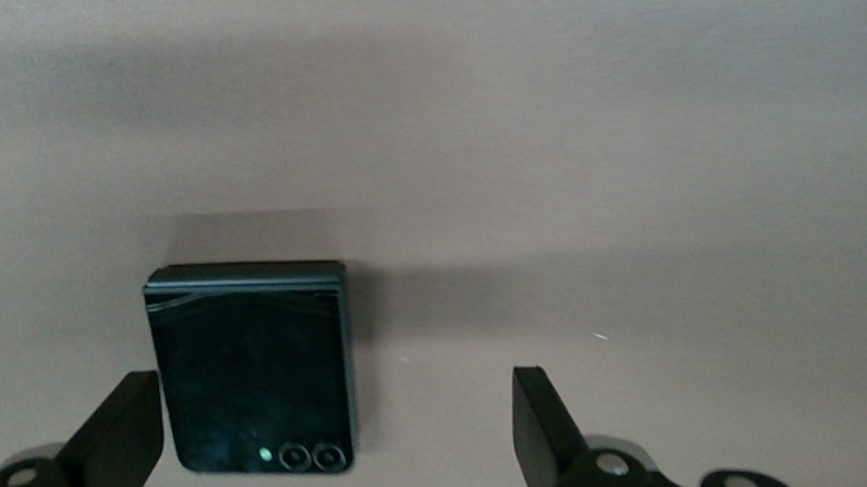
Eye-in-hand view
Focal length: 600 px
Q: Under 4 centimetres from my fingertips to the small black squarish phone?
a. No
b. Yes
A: a
